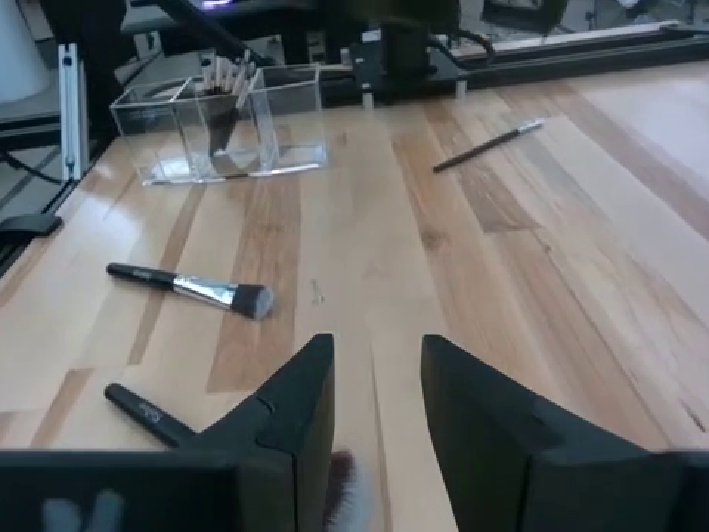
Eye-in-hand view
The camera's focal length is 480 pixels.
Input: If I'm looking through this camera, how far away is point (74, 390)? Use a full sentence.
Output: Along the camera's viewing axis, point (74, 390) is 256 mm out.
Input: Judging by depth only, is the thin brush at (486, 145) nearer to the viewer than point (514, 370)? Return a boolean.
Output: false
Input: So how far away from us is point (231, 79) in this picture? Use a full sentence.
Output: Point (231, 79) lies at roughly 383 mm from the camera.
